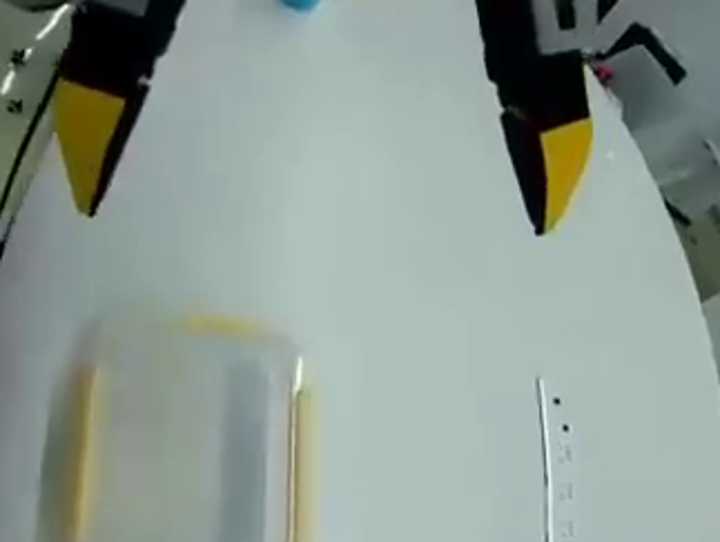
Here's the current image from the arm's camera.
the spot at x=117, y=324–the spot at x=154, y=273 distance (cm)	6.0
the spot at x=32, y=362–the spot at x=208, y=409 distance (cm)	15.4
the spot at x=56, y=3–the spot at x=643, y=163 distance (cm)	159.5
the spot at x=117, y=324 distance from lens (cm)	35.1
